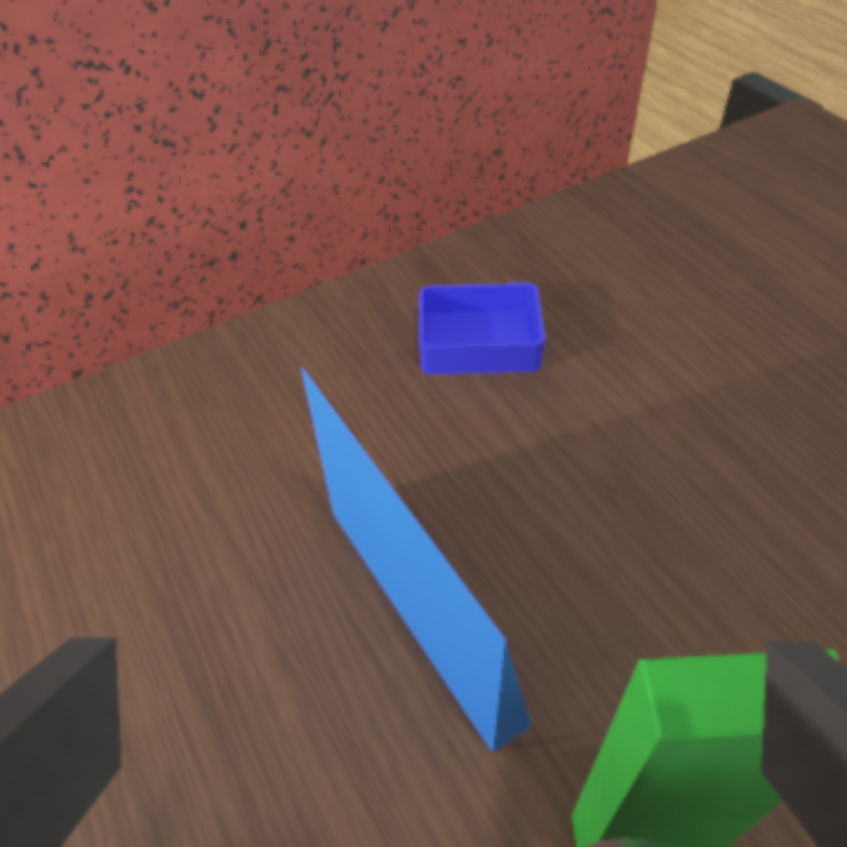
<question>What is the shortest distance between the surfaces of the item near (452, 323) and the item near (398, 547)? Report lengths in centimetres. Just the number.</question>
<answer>8.9</answer>
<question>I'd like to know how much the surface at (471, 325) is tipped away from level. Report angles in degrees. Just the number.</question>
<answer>0</answer>
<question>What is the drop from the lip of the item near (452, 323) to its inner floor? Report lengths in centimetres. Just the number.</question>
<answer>1.9</answer>
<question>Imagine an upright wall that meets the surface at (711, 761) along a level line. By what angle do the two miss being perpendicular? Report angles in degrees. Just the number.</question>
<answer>90</answer>
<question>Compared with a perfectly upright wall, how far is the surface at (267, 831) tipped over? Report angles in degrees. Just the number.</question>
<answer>90</answer>
